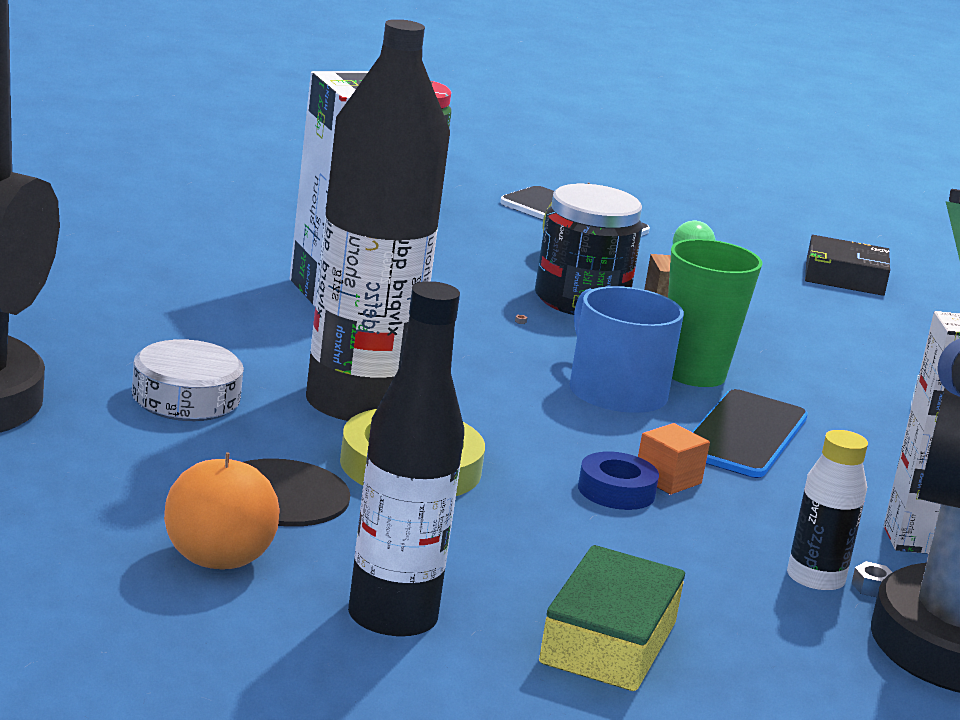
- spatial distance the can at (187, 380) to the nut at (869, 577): 0.53 metres
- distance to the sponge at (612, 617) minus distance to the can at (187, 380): -0.26 metres
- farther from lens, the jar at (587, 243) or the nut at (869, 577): The jar
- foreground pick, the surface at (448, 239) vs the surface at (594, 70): The surface at (448, 239)
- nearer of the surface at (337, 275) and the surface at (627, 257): The surface at (337, 275)
